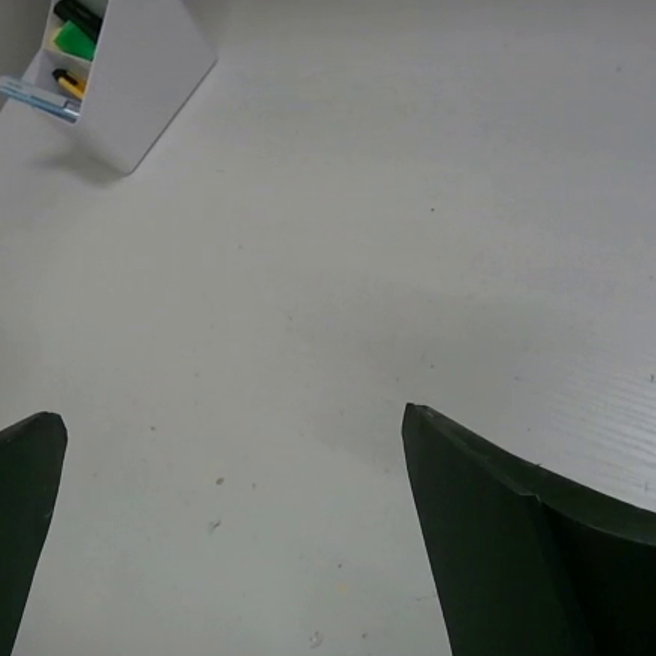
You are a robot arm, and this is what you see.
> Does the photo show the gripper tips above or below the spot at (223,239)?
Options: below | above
below
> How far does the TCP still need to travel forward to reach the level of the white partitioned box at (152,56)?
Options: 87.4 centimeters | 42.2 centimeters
42.2 centimeters
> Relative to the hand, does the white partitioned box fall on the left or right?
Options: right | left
left
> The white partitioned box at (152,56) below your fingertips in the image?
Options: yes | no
no
